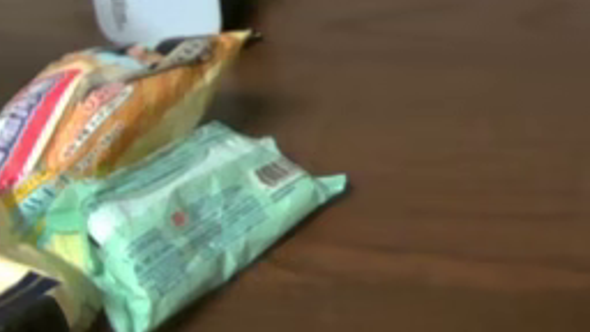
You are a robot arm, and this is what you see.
Q1. camera to the spot at pixel <372, 26> distance pls
I need it in mm. Just the number.
A1. 517

Q2. the spot at pixel <374, 102> vs the spot at pixel <579, 266>, which is further away
A2. spot at pixel <374, 102>

Q3. Verify: the spot at pixel <139, 194> has smaller depth from the camera than the spot at pixel <261, 72>.
A3. Yes.

Q4. Compute the depth of the spot at pixel <109, 326> in camera coordinates. I need it in mm. Just the number.
A4. 335

Q5. Depth to the spot at pixel <270, 307>, please. I need it in mm. Just the number.
A5. 327

Q6. What's the distance between the spot at pixel <372, 26> and the spot at pixel <579, 266> (mm)? Just the number.
A6. 256

Q7. The spot at pixel <139, 194> is how far from the spot at pixel <374, 102> (mm)? Just the number.
A7. 165

